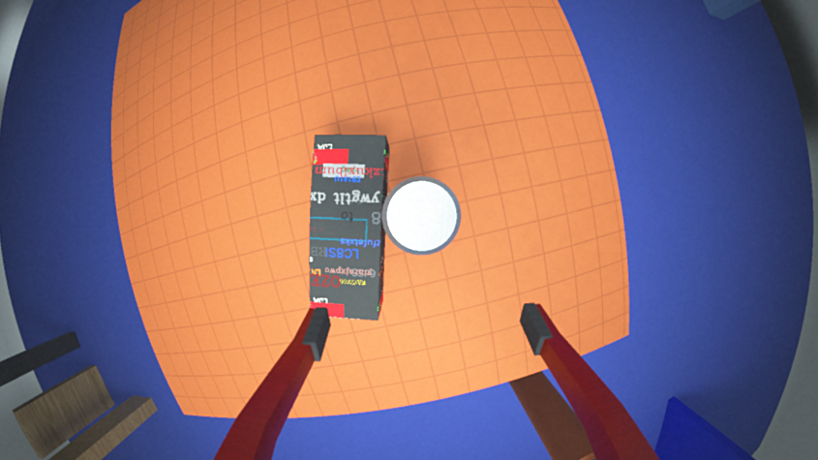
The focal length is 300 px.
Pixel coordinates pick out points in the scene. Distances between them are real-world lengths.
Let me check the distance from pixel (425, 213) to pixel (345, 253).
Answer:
About 10.5 cm
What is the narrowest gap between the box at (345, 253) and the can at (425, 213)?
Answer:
About 0.5 cm
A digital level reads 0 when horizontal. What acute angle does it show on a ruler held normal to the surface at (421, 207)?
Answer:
About 90°
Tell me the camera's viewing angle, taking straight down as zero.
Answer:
About 4°
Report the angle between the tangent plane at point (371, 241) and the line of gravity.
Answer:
About 90°
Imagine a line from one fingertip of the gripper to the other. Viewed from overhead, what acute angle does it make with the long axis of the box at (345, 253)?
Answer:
About 87°
